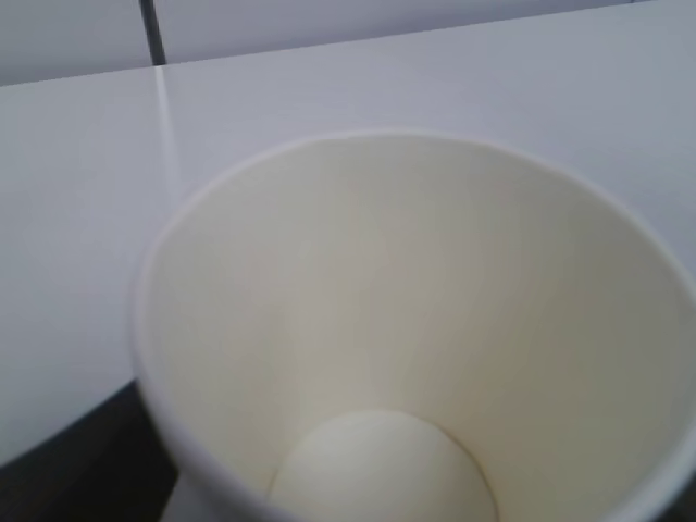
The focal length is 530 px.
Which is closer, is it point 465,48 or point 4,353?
point 4,353

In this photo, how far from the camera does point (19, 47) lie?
31.0 cm

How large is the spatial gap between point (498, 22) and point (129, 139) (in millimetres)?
281

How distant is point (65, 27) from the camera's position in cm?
31.2

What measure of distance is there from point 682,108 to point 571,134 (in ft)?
0.247

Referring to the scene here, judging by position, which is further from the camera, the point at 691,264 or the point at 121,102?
the point at 121,102

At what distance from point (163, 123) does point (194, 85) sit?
4.6cm

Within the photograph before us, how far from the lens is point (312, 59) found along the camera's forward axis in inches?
13.31

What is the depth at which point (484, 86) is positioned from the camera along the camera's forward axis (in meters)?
0.309

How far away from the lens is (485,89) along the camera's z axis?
0.305 metres

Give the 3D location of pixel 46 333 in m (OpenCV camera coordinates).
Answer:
(-0.091, 0.027, 0.162)

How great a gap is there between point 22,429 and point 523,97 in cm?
27.4

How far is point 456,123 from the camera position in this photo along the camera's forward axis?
0.273 meters

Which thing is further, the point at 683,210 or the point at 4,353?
the point at 683,210

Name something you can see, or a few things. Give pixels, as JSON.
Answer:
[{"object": "cup", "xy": [413, 337]}]

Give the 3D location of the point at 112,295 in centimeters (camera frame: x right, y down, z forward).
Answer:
(-7.7, 1.7, 17.5)

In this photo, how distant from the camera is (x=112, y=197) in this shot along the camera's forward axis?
218 mm

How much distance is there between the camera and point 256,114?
278 millimetres
